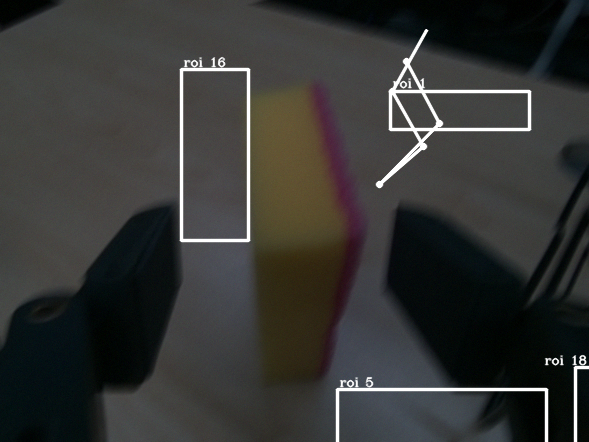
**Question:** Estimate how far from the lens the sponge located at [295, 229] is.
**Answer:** 10.2 cm

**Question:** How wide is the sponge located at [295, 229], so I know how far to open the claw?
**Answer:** 2.9 cm

